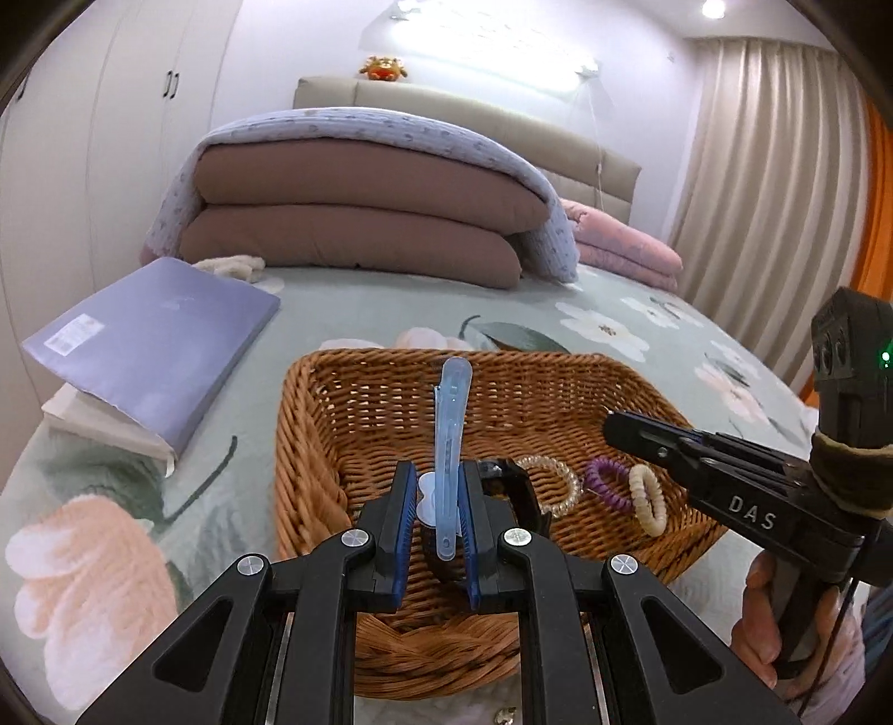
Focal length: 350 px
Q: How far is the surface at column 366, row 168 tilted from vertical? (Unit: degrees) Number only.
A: 14
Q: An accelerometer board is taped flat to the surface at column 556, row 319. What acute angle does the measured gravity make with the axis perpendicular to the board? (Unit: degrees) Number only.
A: 0
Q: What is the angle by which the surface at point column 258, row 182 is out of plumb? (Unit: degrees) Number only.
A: 8
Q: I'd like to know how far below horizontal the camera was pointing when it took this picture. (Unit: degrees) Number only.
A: 30
